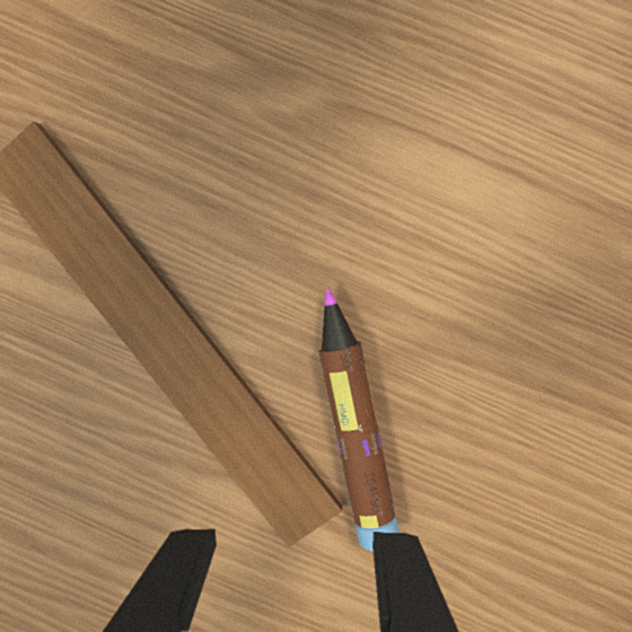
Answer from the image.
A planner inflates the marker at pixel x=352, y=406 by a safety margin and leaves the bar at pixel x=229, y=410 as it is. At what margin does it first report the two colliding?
0.2 inches.
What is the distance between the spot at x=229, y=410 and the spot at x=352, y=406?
1.9 inches.
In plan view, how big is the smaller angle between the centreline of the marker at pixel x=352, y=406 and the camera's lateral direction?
78 degrees.
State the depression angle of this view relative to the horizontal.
81 degrees.
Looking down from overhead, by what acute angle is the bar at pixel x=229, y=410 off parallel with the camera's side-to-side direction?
52 degrees.
